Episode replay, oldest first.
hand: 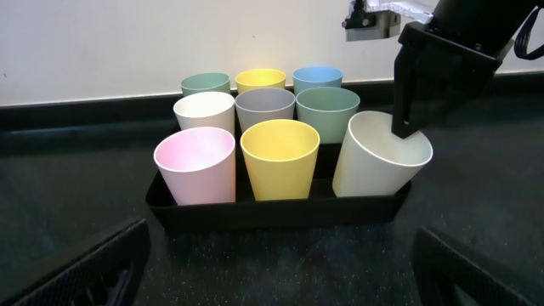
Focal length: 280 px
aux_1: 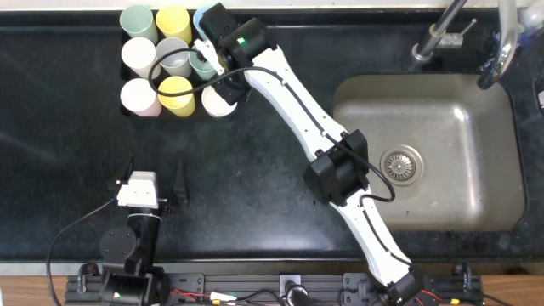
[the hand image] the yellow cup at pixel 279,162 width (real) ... 7 cm.
